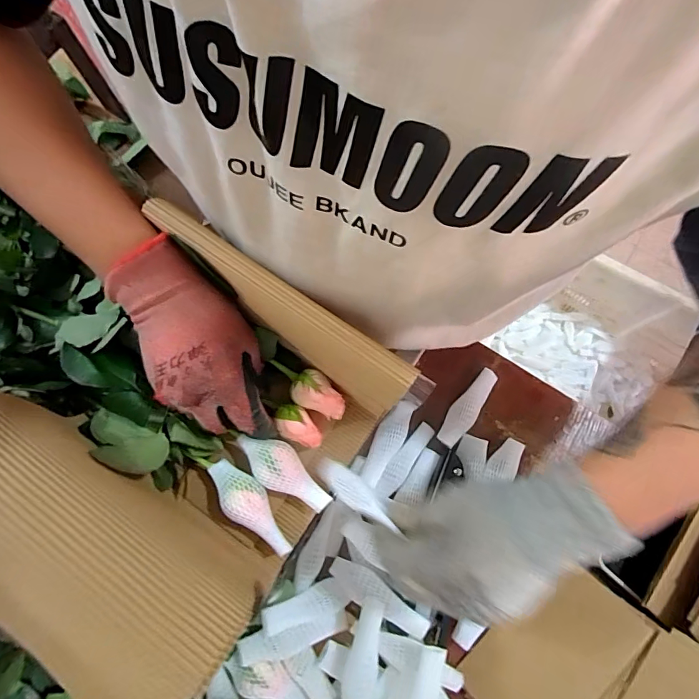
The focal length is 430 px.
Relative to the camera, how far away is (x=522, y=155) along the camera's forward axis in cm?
14.3

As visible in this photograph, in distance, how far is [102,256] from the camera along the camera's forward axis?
280mm

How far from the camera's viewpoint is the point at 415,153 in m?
0.155

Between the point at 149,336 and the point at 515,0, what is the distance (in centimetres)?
26.6

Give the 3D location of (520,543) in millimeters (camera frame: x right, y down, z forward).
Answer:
(96, 109, 240)

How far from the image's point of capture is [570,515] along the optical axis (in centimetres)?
23.5

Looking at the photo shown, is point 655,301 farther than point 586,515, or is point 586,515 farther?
point 655,301

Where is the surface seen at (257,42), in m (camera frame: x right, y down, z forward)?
(-0.032, -0.107, 0.148)

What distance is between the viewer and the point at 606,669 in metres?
0.334

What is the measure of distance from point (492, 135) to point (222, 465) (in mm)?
283

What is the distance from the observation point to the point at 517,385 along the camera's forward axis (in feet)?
1.394

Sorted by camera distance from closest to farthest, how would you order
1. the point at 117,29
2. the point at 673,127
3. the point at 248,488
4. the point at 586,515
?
the point at 673,127
the point at 117,29
the point at 586,515
the point at 248,488

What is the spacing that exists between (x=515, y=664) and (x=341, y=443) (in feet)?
0.771

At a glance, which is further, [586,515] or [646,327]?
[646,327]

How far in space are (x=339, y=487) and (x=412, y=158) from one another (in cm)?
24.7

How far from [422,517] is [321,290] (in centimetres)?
16.9

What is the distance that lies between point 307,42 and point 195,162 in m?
0.116

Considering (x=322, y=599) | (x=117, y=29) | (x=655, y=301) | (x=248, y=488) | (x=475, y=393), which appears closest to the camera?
(x=117, y=29)

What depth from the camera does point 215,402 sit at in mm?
285

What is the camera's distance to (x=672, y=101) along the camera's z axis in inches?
4.79

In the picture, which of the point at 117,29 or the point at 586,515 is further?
the point at 586,515

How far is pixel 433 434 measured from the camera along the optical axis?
404 mm

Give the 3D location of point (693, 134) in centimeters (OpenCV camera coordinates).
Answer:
(10.9, -6.8, 13.5)
